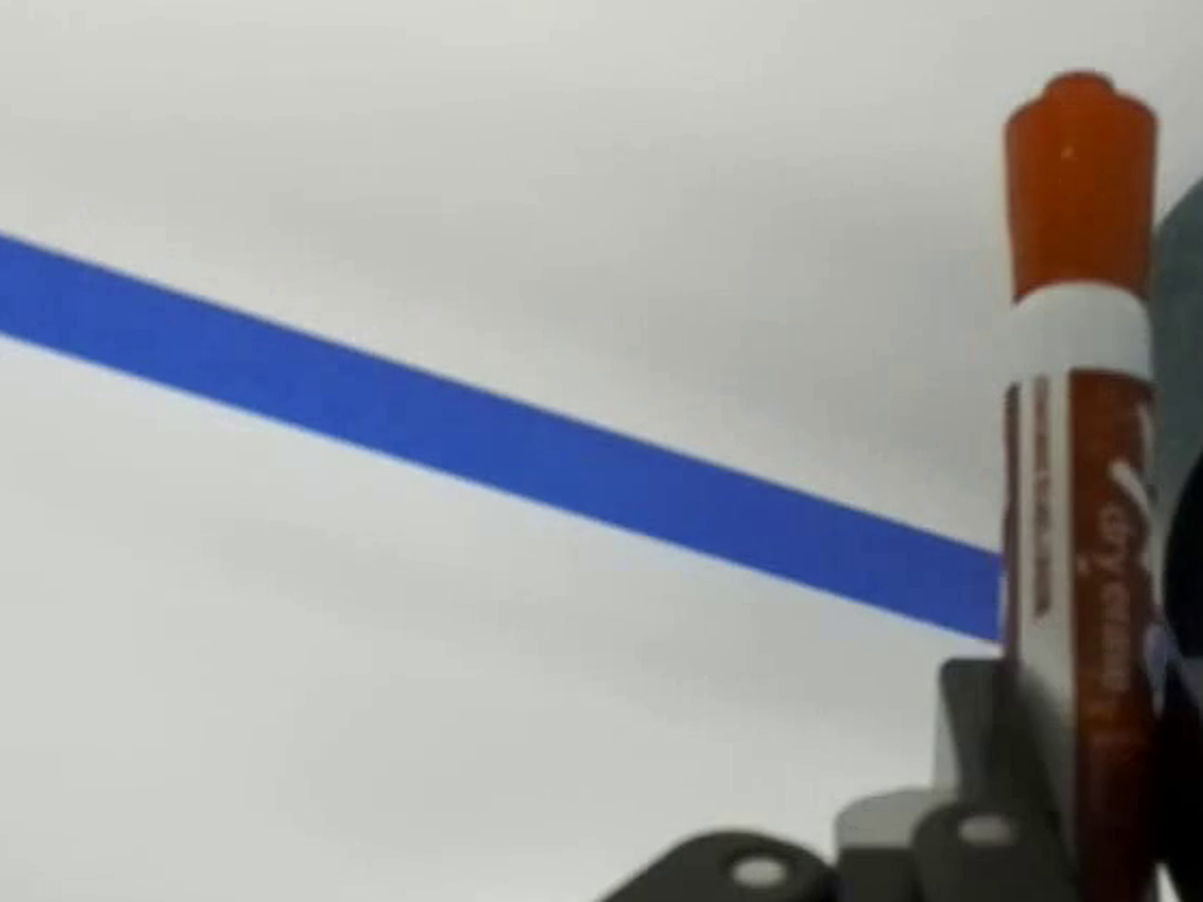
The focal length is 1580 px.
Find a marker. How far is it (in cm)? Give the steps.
Location: (1077, 132)
Opposite edges: (1006, 520), (1150, 519)
Span in pixels = √((1150 - 1006)² + (520 - 519)²) = 144 px
Real span ≈ 1.5 cm
Distance = focal length × real span / span in pixels = 1580 × 1.5 / 144 = 16.5 cm
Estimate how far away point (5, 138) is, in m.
0.309
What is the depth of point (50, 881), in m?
0.418
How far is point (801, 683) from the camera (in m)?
0.375
